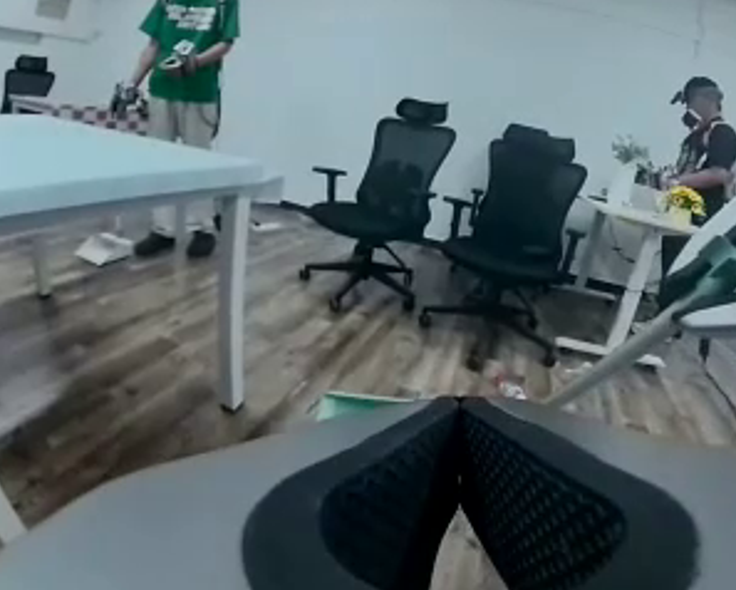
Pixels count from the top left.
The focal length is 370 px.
Input: Please compare pixel (286, 370) and pixel (395, 78) and say which is nearer to the camera.
Output: Pixel (286, 370) sits closer.
Input: Please compare pixel (345, 308) and pixel (424, 90) and say which is nearer to the camera.
Output: Pixel (345, 308) sits closer.
Input: Please compare pixel (236, 335) and pixel (303, 179) and say which is nearer to the camera.
Output: Pixel (236, 335) sits closer.
Input: Depth reading at pixel (311, 174)?
Output: Close to 3.16 m.
Input: I'm wondering how far pixel (236, 335) is from pixel (424, 90).
Output: Looks like 2.35 m.
Input: Not the pixel distance, the real one: how far is pixel (303, 179) from pixel (286, 370)?
Output: I get 2.22 m.
